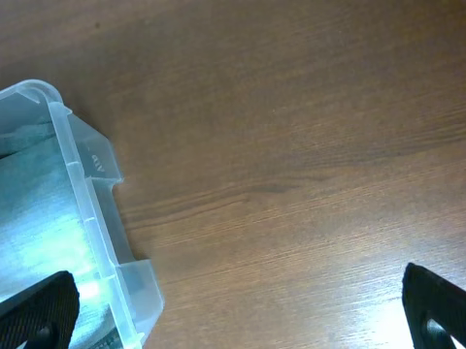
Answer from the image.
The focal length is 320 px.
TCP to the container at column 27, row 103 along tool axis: 9.0 in
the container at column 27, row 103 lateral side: left
